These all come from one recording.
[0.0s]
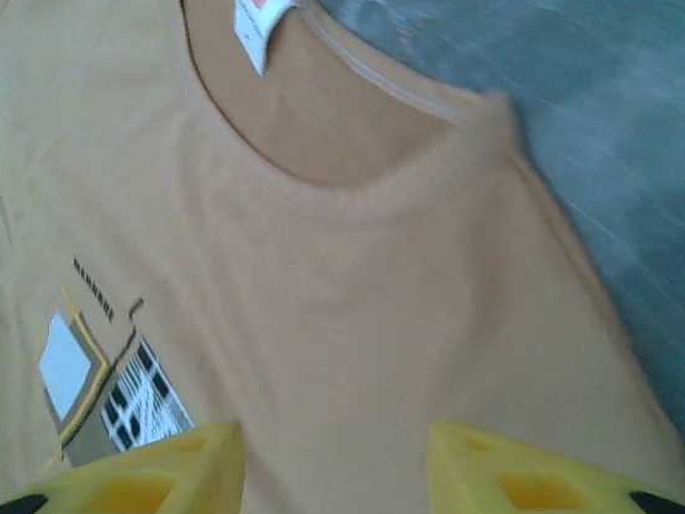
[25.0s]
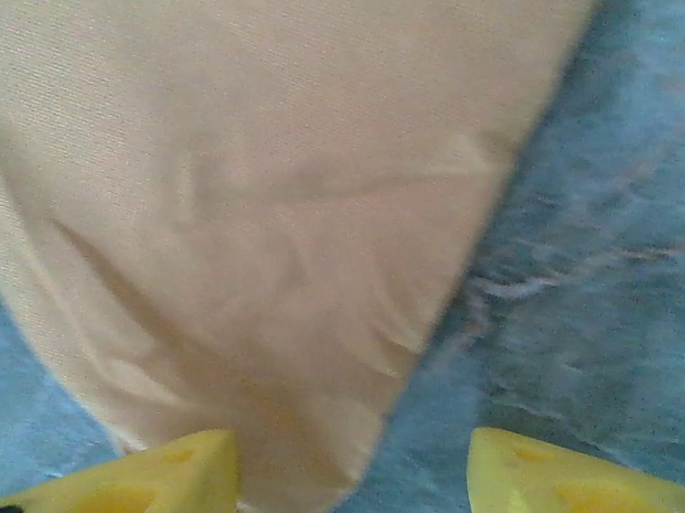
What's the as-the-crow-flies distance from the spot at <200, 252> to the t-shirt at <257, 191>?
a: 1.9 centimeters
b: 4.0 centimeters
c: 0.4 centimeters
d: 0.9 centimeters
a

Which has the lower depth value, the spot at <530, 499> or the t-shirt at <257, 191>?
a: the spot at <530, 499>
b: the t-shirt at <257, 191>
a

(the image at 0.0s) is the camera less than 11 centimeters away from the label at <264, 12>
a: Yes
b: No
b

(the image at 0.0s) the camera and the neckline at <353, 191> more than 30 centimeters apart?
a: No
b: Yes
a

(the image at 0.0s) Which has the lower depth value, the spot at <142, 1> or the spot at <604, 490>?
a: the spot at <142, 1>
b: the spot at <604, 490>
b

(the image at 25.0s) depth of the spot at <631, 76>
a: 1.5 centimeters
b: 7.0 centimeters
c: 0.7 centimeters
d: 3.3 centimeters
b

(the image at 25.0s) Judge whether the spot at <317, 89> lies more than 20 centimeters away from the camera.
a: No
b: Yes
a

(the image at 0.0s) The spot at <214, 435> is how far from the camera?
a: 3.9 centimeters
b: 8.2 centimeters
b

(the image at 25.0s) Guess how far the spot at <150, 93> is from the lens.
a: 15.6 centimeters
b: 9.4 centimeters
b

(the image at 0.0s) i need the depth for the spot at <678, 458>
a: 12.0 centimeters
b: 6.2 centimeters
a

